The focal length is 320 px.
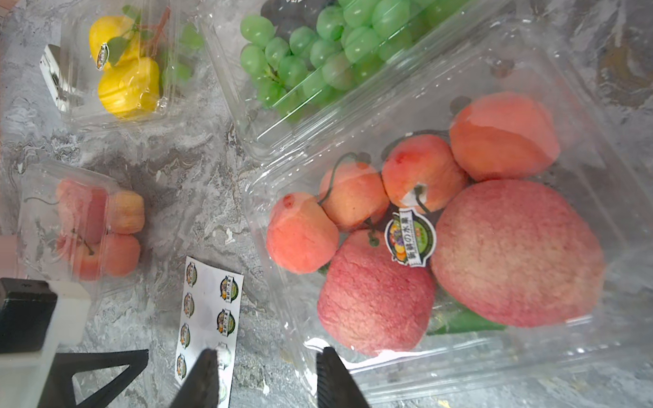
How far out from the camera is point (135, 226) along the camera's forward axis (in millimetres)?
328

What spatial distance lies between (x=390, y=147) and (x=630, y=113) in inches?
4.47

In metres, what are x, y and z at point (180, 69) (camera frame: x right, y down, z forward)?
(-0.158, -0.136, 0.316)

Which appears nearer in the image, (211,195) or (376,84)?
(376,84)

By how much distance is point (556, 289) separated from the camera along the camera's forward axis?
146 millimetres

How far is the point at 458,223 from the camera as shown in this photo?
157 mm

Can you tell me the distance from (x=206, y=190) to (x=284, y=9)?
17.4 cm

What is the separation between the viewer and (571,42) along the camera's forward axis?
0.637 ft

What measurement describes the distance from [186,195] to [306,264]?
7.46 inches

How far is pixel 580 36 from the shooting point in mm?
193

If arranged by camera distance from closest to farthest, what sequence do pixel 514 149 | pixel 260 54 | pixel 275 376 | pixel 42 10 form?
pixel 514 149
pixel 260 54
pixel 275 376
pixel 42 10

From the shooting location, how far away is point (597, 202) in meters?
0.191

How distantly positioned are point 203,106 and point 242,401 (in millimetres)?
265

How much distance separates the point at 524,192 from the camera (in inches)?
6.00

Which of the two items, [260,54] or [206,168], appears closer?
[260,54]

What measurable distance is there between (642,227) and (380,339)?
0.136m

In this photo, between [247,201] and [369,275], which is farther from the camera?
[247,201]

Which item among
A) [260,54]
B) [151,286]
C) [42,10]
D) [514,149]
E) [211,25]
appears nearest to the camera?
[514,149]

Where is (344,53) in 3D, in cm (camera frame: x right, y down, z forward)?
(0.9, -8.2, 18.5)

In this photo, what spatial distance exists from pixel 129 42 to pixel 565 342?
1.294ft

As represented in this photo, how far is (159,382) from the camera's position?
1.090ft

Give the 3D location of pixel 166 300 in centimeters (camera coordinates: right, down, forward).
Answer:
(-17.6, 9.8, 32.9)

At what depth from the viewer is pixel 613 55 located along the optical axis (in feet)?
0.618
